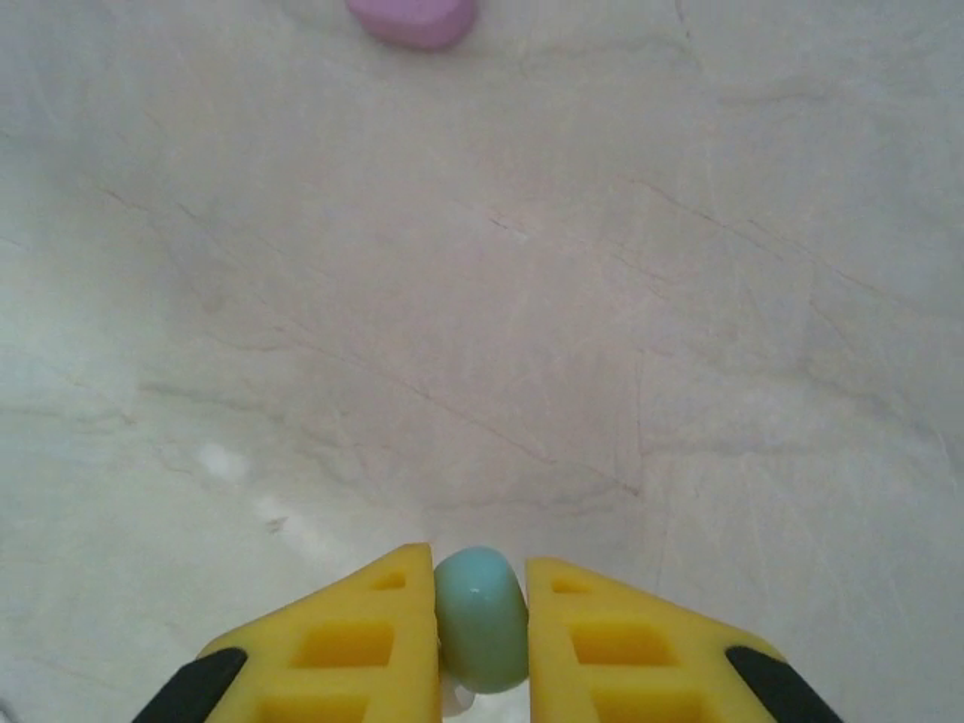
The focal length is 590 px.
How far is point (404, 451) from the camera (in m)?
0.258
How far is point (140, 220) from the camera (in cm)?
28.6
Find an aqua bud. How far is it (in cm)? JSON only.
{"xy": [481, 618], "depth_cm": 8.0}
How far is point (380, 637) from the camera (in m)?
0.070
